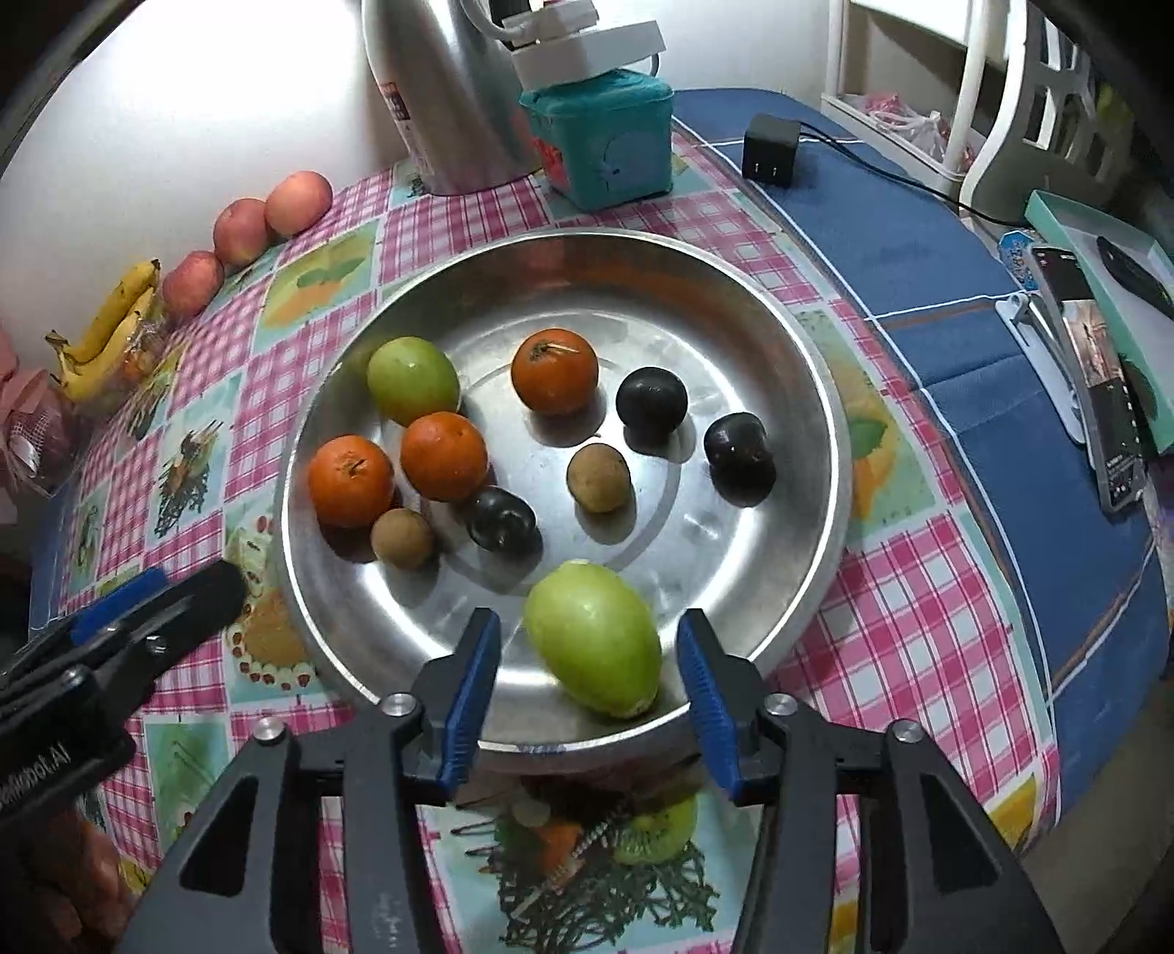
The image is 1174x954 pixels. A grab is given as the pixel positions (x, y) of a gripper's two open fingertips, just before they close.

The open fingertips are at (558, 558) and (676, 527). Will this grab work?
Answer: No

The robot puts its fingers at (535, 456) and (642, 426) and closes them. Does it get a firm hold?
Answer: No

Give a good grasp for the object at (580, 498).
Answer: [[545, 503], [656, 470]]

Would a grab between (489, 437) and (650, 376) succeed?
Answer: No

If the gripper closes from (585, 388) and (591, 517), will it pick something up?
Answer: No

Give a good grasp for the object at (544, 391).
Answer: [[507, 389], [616, 387]]

